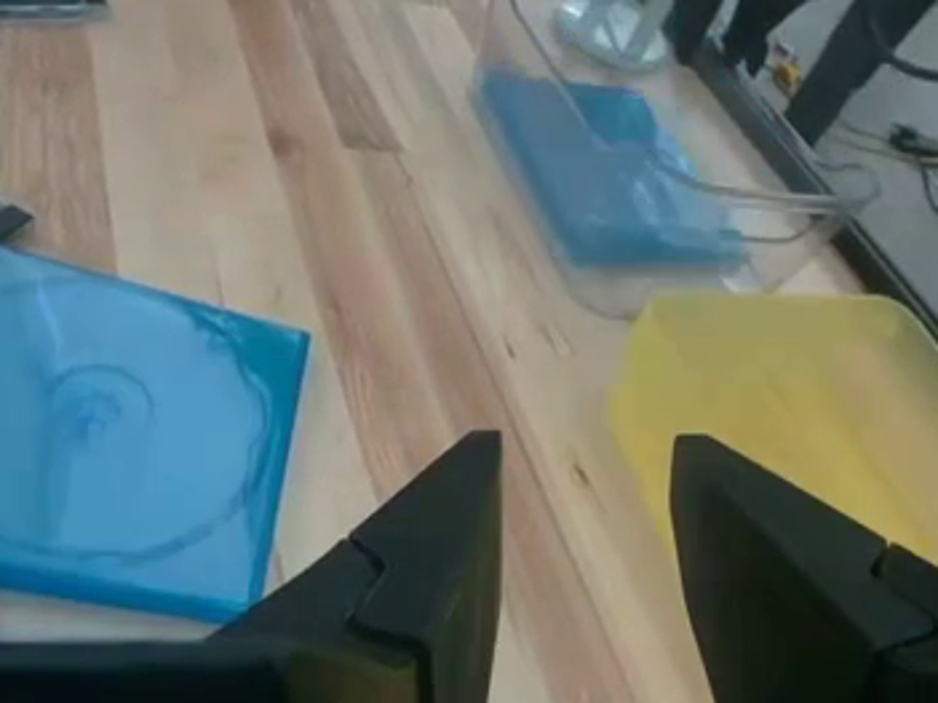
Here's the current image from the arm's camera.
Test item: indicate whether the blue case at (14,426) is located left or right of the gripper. Left.
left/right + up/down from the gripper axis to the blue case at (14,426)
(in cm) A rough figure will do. 19 cm left and 9 cm down.
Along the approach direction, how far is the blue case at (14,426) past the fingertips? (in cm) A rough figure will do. 18 cm forward.
